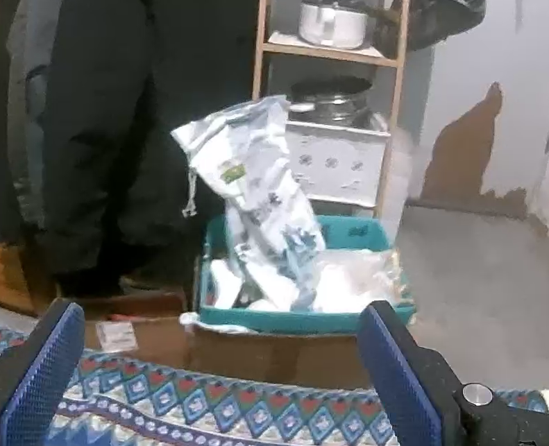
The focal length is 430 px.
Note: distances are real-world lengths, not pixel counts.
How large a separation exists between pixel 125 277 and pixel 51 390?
3.237 ft

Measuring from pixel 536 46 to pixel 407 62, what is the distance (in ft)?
2.866

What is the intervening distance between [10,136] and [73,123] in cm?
16.1

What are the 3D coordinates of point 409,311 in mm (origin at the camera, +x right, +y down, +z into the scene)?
(226, 148, 676)

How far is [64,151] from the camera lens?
606 mm

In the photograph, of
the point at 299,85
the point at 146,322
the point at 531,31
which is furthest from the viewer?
the point at 531,31

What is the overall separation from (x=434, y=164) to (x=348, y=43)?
1.060 metres

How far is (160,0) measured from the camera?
623mm

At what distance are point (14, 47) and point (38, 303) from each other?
66.1 centimetres

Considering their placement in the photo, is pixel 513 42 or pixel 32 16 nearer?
pixel 32 16

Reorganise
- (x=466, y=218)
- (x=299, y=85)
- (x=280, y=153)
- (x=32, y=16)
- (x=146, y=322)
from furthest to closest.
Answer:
(x=466, y=218) → (x=299, y=85) → (x=146, y=322) → (x=280, y=153) → (x=32, y=16)

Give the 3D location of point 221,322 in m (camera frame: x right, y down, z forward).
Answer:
(-0.080, 0.154, 0.648)

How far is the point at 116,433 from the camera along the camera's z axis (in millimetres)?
394

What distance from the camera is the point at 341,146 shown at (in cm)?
84.9

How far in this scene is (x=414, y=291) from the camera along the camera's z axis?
4.325ft

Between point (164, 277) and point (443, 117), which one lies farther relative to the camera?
point (443, 117)

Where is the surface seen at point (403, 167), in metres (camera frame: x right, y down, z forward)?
(0.388, -0.161, 1.236)

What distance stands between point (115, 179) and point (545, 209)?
1831mm

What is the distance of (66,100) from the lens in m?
0.592

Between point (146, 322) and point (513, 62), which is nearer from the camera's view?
point (146, 322)

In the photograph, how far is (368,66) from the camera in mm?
1060

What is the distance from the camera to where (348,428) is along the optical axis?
451 mm

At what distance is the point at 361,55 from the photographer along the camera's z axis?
801mm
